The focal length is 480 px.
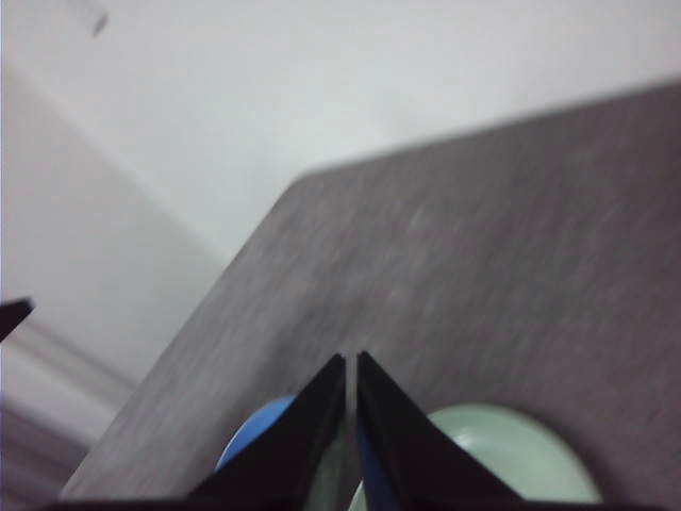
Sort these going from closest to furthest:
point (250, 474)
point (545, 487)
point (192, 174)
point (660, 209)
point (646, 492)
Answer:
point (250, 474) < point (646, 492) < point (545, 487) < point (660, 209) < point (192, 174)

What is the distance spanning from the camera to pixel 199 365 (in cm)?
75.6

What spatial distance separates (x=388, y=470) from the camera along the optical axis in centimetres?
7.8

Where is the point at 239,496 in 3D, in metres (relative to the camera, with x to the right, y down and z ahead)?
(-0.015, 0.033, 0.066)

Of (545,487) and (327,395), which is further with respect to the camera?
(545,487)

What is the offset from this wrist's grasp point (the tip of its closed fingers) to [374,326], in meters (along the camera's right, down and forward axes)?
(0.029, 0.058, 0.457)

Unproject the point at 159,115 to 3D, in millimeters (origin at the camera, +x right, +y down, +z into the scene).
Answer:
(-426, -311, 1081)

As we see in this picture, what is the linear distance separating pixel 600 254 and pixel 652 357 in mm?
121

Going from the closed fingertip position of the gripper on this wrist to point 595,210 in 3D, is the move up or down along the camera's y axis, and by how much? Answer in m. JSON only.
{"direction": "up", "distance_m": 0.076}

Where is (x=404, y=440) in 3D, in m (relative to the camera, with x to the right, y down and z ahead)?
(0.009, 0.031, 0.080)

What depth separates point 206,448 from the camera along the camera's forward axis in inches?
23.80

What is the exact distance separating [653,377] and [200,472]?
1.622 feet

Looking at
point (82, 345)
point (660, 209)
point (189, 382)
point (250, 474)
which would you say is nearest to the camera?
point (250, 474)

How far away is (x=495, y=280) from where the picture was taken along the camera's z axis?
0.518 metres

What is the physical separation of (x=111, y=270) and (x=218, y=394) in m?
0.806

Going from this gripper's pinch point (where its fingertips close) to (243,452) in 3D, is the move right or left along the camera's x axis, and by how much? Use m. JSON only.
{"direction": "left", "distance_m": 0.018}

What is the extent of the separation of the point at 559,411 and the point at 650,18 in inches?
18.01

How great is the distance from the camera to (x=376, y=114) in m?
0.833

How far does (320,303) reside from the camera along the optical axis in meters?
0.678

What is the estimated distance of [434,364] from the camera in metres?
0.487

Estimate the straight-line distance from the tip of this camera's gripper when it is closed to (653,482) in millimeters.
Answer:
303

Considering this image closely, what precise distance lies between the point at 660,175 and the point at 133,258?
4.080 feet

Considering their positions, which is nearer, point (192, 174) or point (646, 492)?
point (646, 492)

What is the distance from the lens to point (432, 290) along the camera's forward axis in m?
0.564

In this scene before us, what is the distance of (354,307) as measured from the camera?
2.066ft

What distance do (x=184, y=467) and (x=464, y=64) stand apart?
0.662m

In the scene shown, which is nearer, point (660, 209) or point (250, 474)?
point (250, 474)
